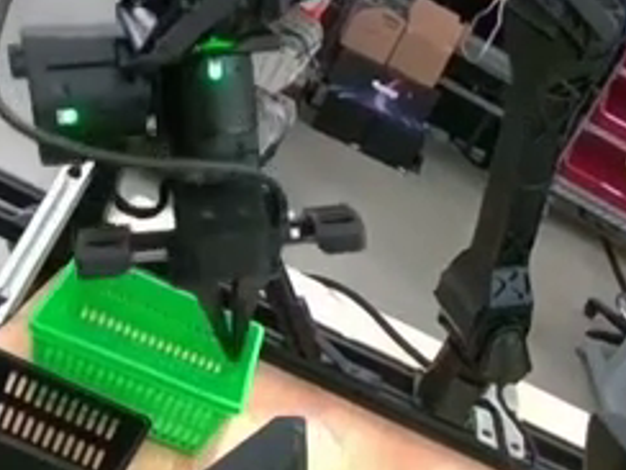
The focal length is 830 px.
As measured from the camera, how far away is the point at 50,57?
0.47 meters

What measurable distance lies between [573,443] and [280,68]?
6.742 ft

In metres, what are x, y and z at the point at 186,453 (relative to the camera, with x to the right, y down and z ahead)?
(-0.087, 0.151, 0.571)

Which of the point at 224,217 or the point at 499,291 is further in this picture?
the point at 499,291

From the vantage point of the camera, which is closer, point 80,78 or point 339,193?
point 80,78

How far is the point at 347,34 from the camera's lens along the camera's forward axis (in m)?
3.66

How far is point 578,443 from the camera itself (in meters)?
0.79

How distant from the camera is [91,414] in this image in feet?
1.68

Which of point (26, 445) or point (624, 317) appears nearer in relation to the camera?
point (26, 445)

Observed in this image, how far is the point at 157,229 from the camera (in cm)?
55.3

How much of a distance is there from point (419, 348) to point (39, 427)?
0.41m

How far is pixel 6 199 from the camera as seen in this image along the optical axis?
0.73m

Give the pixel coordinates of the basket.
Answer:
[144,355]

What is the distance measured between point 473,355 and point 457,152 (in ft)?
12.67

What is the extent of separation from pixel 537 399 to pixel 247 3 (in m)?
0.54

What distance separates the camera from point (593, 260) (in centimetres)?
398.4

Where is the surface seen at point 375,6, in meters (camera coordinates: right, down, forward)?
(0.275, -0.958, 3.596)

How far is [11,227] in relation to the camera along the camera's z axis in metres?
0.70
